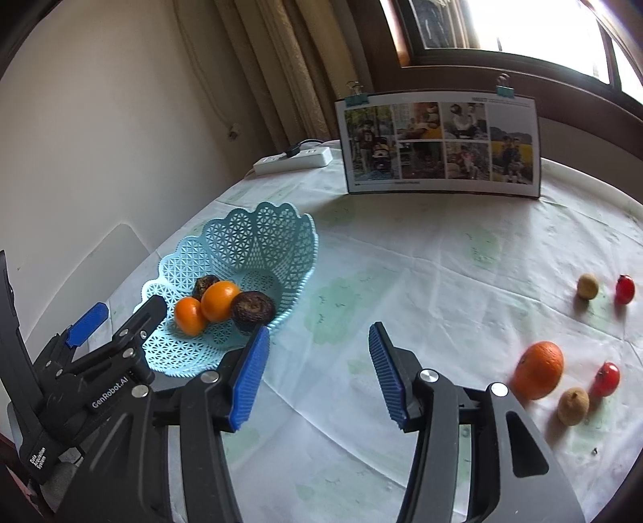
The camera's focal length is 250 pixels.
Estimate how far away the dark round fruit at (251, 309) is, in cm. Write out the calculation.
Real size ~ 4.0 cm
Edges: (232, 318), (272, 300)
Size in the image = sqrt((272 - 232)**2 + (318 - 300)**2) = 44 px
Depth = focal length * real size / size in the image = 250 * 4.0 / 44 = 22.7 cm
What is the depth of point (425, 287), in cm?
20.3
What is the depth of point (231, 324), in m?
0.233
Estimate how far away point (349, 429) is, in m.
0.139
